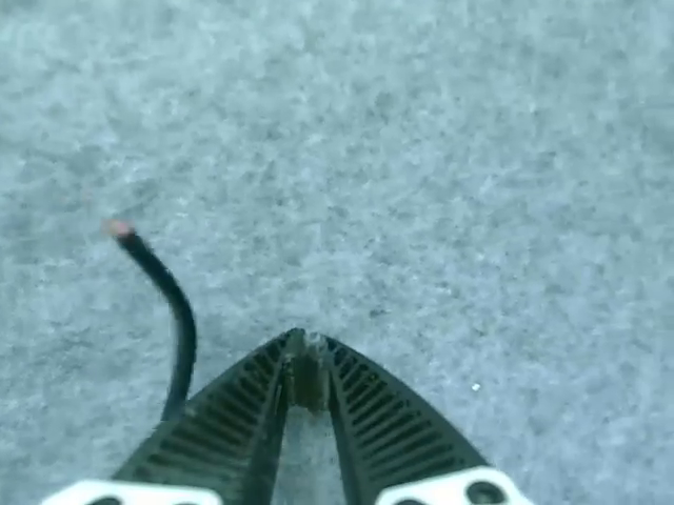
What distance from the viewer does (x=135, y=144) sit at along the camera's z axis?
0.393 feet

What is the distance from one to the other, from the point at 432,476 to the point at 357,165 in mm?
77

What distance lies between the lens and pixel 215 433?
0.088 meters

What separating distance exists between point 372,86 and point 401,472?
9.4 centimetres

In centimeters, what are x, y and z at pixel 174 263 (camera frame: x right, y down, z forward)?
(-4.4, 0.3, 12.0)

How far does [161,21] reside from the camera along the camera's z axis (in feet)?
0.400

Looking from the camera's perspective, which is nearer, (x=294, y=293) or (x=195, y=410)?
(x=195, y=410)

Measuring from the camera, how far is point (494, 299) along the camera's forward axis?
0.129m

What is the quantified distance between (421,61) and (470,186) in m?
0.036

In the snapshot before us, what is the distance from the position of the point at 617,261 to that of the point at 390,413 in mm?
83

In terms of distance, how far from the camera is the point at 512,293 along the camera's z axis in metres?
0.130

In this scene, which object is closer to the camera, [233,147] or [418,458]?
[418,458]

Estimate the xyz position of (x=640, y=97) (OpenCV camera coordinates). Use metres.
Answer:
(0.083, -0.044, 0.136)

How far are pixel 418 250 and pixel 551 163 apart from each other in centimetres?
4.5

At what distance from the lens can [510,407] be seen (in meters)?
0.128

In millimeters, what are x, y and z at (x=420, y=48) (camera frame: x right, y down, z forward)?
(19, -55, 129)

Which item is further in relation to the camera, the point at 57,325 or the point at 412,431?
the point at 57,325

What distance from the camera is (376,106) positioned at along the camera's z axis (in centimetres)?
12.7

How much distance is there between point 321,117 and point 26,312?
0.088 metres

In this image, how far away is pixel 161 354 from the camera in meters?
0.119

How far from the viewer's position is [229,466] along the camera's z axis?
81mm
